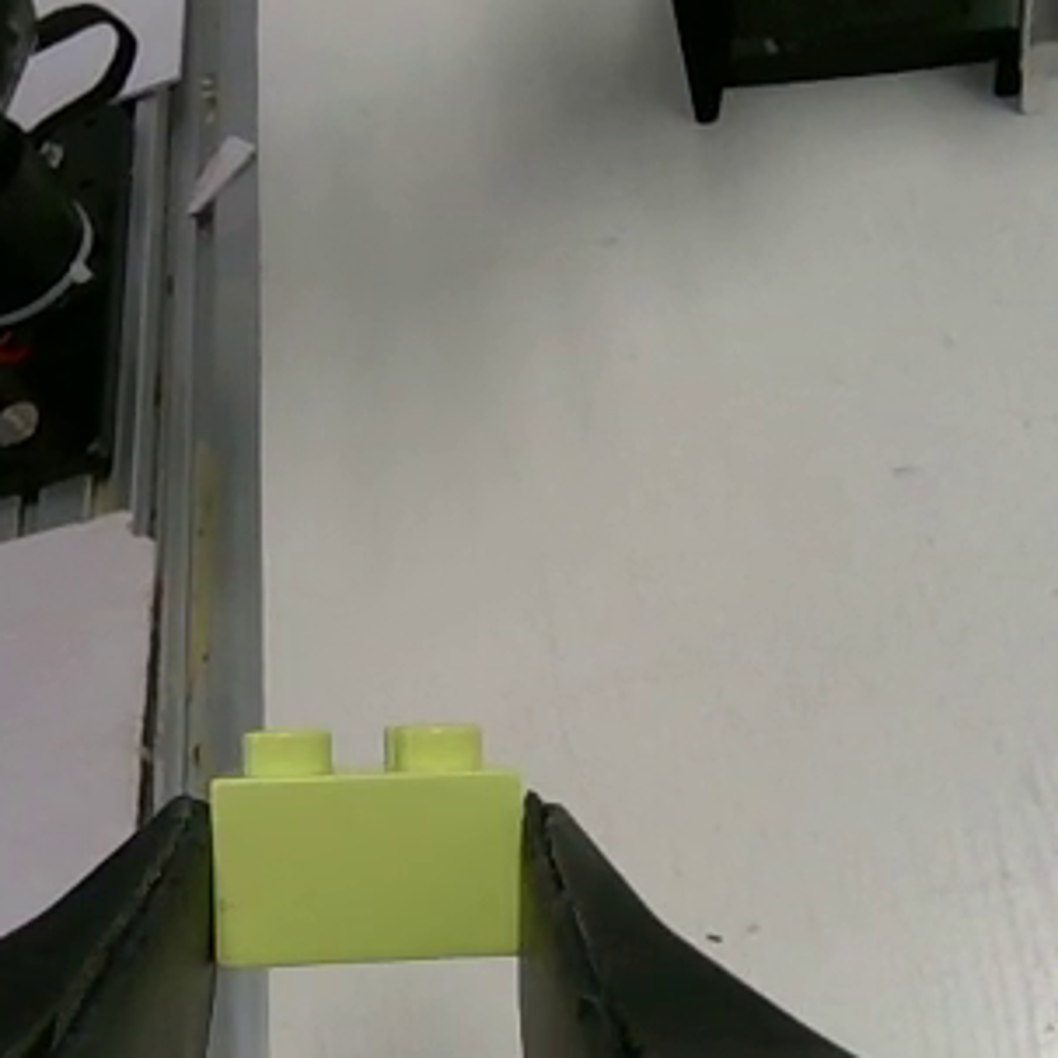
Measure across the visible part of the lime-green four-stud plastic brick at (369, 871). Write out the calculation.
True size: about 2.0 cm
Opposite edges: (366, 774), (372, 962)
Size in pixels = sqrt((372 - 366)^2 + (962 - 774)^2) = 188 px
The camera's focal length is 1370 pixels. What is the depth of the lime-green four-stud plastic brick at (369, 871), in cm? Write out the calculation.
Distance from the camera = focal length * true size / size in pixels = 1370 * 2.0 / 188 = 14.6 cm
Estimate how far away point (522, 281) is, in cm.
48.3
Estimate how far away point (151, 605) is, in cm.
46.5
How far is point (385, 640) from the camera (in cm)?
42.9
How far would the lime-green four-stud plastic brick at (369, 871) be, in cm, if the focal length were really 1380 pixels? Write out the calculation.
Distance from the camera = focal length * true size / size in pixels = 1380 * 2.0 / 188 = 14.7 cm
